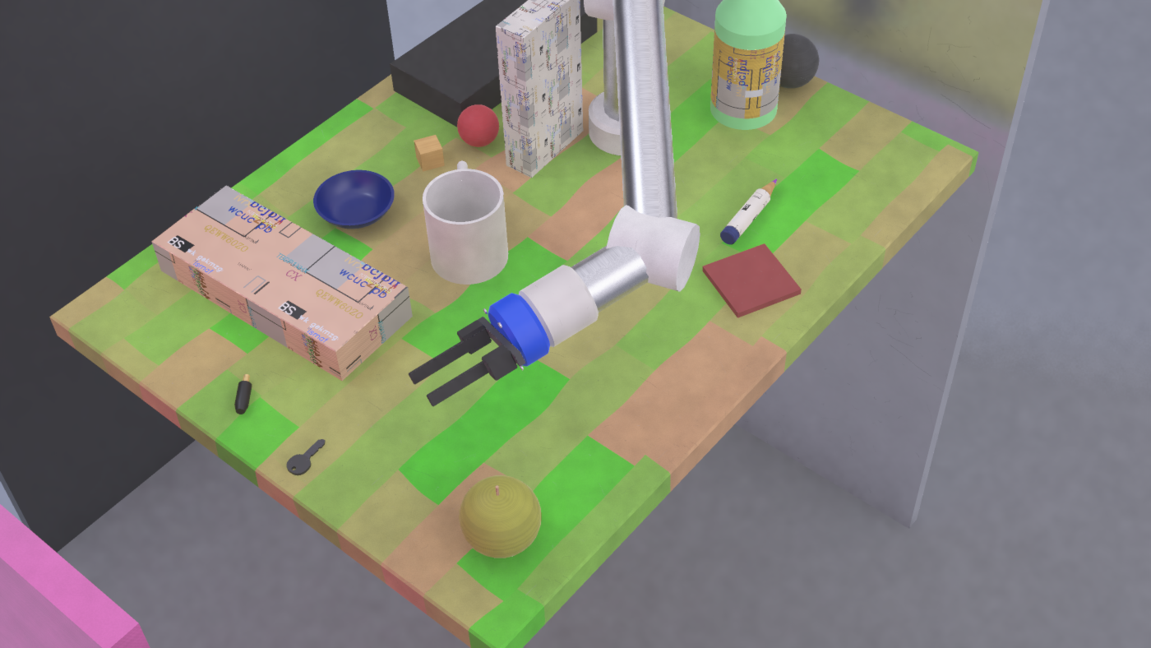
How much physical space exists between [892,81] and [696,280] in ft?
1.20

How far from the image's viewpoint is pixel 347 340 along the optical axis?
129.9cm

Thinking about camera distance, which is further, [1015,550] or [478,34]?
[1015,550]

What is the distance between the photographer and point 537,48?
1393mm

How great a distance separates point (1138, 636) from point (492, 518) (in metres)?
1.15

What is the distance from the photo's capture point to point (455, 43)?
1583 mm

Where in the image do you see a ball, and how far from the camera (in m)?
[478, 126], 1.496 m

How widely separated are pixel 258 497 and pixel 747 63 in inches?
40.49

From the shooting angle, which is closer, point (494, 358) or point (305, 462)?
point (494, 358)

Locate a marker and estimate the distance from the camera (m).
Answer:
(747,214), 1.429 m

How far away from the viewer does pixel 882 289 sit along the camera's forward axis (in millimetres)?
1795

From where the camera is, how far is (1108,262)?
7.832 feet

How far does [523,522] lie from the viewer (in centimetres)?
115.7

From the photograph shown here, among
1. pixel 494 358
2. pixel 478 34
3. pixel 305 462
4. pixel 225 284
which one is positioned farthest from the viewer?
pixel 478 34

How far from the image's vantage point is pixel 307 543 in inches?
81.24

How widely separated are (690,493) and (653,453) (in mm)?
860

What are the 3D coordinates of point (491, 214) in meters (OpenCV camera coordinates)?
(-0.076, -0.099, 1.347)

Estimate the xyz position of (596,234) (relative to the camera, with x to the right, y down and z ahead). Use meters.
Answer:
(0.020, -0.086, 1.438)

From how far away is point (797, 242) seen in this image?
1.43 metres
